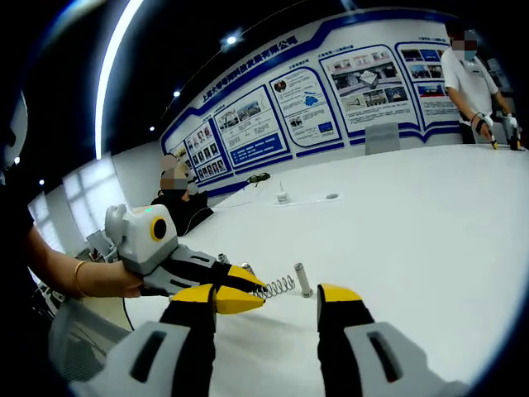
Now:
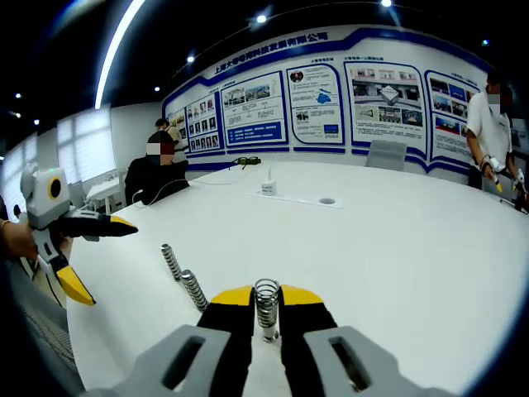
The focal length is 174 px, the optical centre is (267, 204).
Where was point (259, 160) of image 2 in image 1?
[268, 175]
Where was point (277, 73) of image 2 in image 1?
[261, 87]
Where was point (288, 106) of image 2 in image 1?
[281, 116]
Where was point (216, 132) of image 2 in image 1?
[220, 157]
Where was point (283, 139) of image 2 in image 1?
[284, 148]
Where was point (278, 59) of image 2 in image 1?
[258, 73]
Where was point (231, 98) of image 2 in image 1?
[225, 122]
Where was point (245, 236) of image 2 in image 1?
[275, 238]
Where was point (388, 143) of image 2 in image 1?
[380, 126]
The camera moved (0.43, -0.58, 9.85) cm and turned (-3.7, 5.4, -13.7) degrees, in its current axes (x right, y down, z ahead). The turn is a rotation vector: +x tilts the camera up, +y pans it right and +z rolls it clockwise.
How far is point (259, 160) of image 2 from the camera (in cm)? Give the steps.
Same point in image 1: (268, 175)
Lens distortion: small
With the camera's turn undone = (268, 175) rotated by (3.7, -5.4, 13.7) degrees = (260, 162)
Shift in y = 162 − 160 = 2 px, too small to triangulate
Estimated depth ≈ 109.9 cm
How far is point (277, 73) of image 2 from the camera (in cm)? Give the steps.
Same point in image 1: (261, 87)
Lens distortion: too large to triangulate
Estimated depth ≈ 188.4 cm
